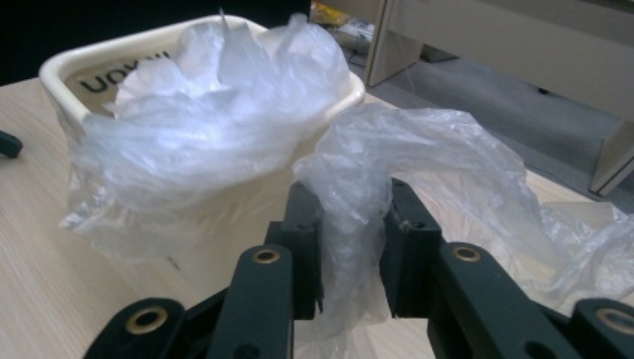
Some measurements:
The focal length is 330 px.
The bin at (81, 71) — depth? 0.211 m
Give me the range from the camera to the table at (30, 269). 0.258 m
The point at (102, 269) vs the point at (214, 114): is the first one farther from the camera? yes
Let me know how far beyond the point at (606, 50) the point at (482, 124) sits along the viewing direction. 0.488 m
Of the point at (431, 240) and the point at (601, 38), which sits deeper in the scene? the point at (601, 38)
Report the point-to-point distance between the table at (30, 269) and the point at (559, 115). 2.122 m
Estimate, in the real 3D scene, the distance from the point at (102, 269) to the point at (482, 124). 1.658 m
